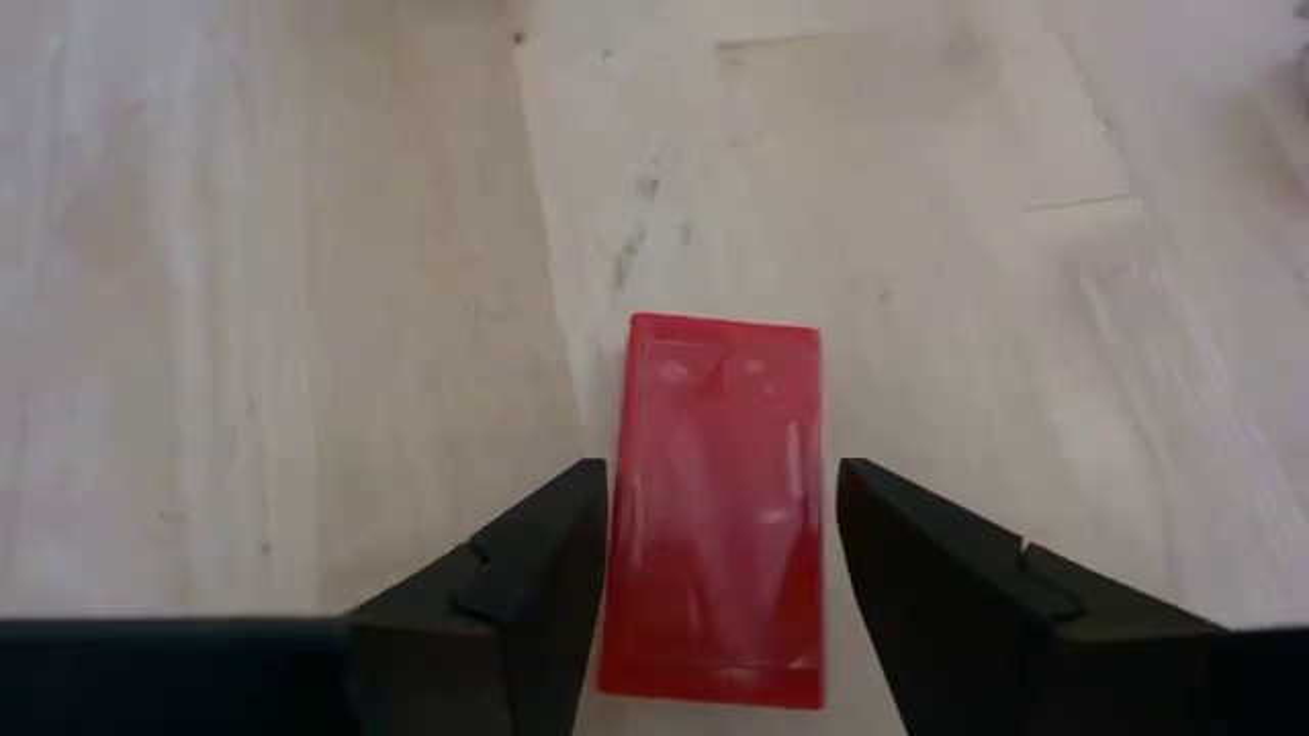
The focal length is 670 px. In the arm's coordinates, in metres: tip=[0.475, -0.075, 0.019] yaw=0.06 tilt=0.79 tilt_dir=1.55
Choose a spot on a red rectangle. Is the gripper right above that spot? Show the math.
Red rectangle: at (720, 389)
Going straight down, the gripper lands at: (723, 483)
Gap right in the picture ≈ 0.000 m
Gap up in the picture ≈ 0.015 m
Picture right, in the arm's axes = (cos(yaw), sin(yaw)) = (cos(0.06), sin(0.06)) = (0.998, 0.060)
Picture up, in the arm's axes = (-sin(yaw), cos(yaw)) = (-0.060, 0.998)
Move = gap right × picture right + gap up × picture up = 0.000 × (0.998, 0.060) + 0.015 × (-0.060, 0.998) = (-0.001, 0.015) m
New position = tip + move = (0.475, -0.075) + (-0.001, 0.015) = (0.474, -0.060) m
Length of the move = √((-0.001)² + 0.015²) = 0.015 m
Lined up (within 0.02 m)? 0.015 < 0.02, so yes
